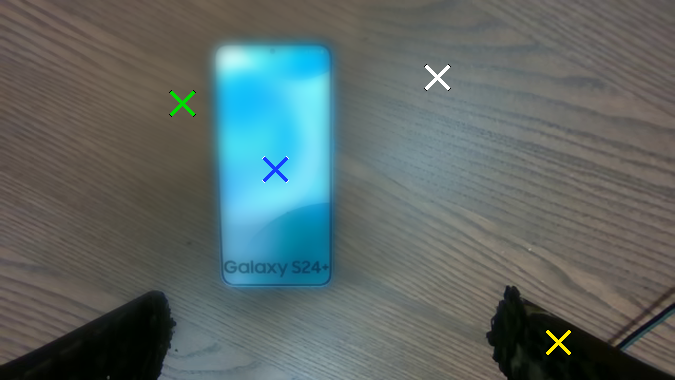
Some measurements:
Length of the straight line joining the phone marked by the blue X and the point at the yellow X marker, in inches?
Approximately 7.1 inches.
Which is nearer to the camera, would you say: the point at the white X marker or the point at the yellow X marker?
The point at the yellow X marker.
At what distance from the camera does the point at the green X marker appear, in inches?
Approximately 8.9 inches.
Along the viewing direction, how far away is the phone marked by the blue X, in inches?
Approximately 8.8 inches.
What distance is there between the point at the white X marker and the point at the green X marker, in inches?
Approximately 6.7 inches.
